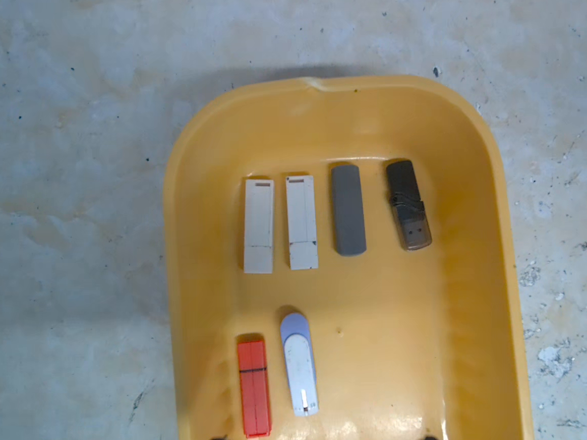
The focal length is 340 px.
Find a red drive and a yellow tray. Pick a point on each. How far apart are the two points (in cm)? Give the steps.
Red drive: at (254, 384), depth: about 21.2 cm
Yellow tray: at (413, 319), depth: about 22.6 cm
Difference across the image: about 10.8 cm
Depth difference = 22.6 - 21.2 = 1.4 cm
Distance = sqrt(difference across the image^2 + depth difference^2) = sqrt(10.8^2 + 1.4^2) = 10.9 cm
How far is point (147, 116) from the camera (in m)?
0.228
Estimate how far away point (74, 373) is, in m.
0.216
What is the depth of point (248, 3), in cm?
23.6
